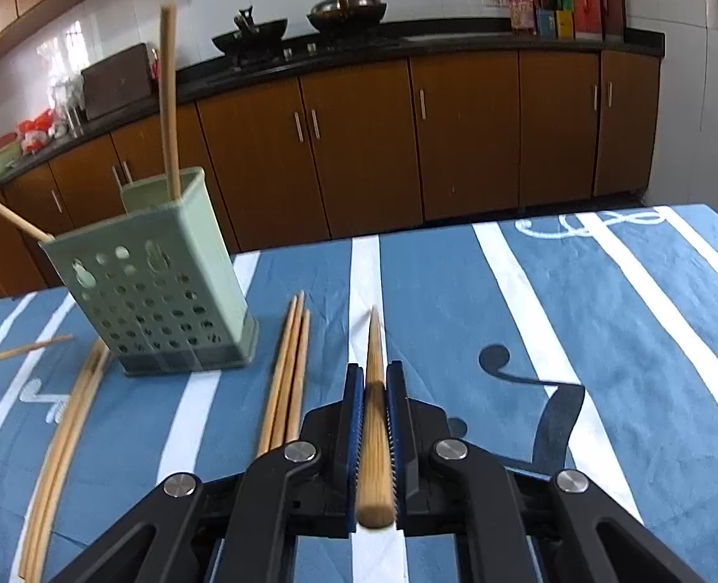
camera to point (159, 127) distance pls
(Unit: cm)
122.3cm.
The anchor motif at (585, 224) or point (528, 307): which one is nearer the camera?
Point (528, 307).
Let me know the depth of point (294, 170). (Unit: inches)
54.8in.
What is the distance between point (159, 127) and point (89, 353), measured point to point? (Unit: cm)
120.3cm.
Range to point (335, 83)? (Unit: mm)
1205mm.
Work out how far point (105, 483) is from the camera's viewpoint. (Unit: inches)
8.5in.
